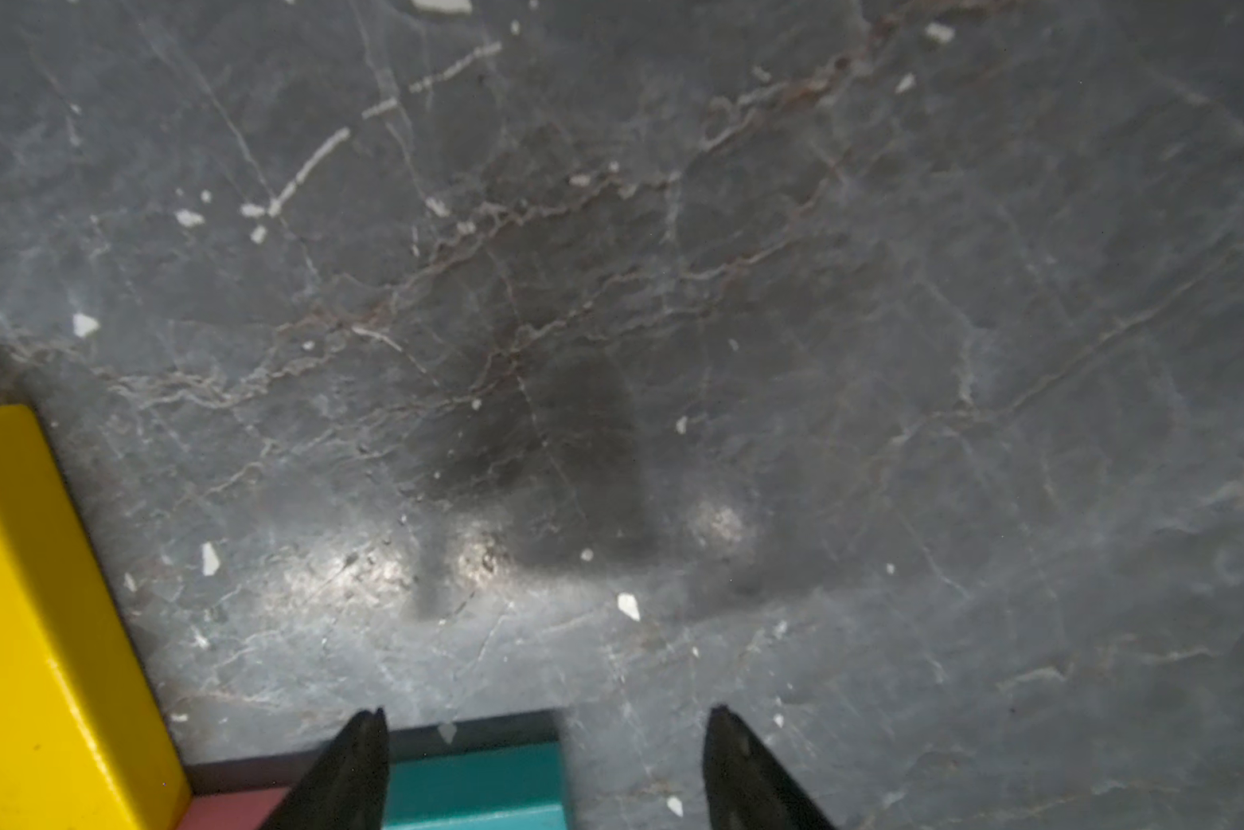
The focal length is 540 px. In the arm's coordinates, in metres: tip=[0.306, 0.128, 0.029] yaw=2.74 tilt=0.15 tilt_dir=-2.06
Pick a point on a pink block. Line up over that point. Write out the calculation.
Pink block: pixel (223, 819)
Where the gripper would land: (560, 649)
Error right in the image: about -0.075 m
Error up in the image: about -0.038 m
Image right, in the arm's axes = (cos(yaw), sin(yaw)) = (cos(2.74), sin(2.74)) = (-0.920, 0.391)
Image up, in the arm's axes = (-sin(yaw), cos(yaw)) = (-0.391, -0.920)
Move = error right * image right + error up * image up = -0.075 * (-0.920, 0.391) + (-0.038) * (-0.391, -0.920) = (0.084, 0.006) m
Goal = tip + move = (0.306, 0.128) + (0.084, 0.006) = (0.390, 0.134) m
Distance to move = sqrt(0.084^2 + 0.006^2) = 0.084 m
Lined up before moving (within 0.02 m)? 0.084 >= 0.02, so no
